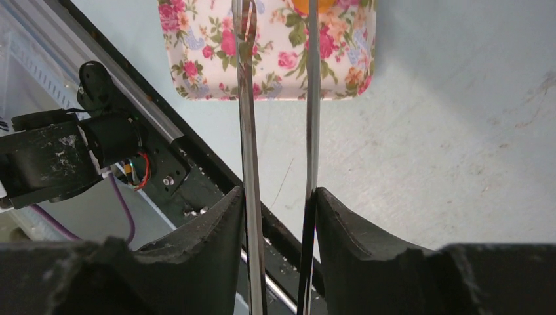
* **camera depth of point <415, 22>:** 0.214 m
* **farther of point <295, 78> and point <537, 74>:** Point <295, 78>
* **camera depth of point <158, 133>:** 0.364 m
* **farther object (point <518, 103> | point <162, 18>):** Point <162, 18>
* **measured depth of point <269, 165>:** 0.317 m
